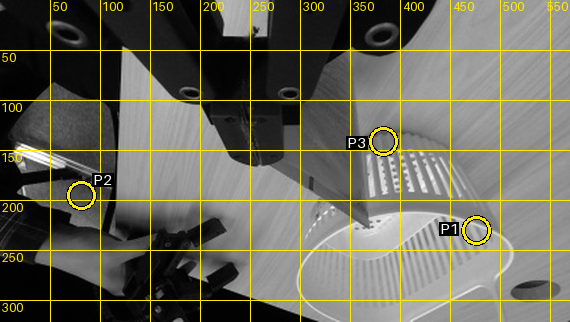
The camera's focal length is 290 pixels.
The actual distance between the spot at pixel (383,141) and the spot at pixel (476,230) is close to 9.5 cm.
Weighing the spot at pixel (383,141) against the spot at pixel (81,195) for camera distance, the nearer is the spot at pixel (383,141).
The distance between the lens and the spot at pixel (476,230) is 21.7 cm.
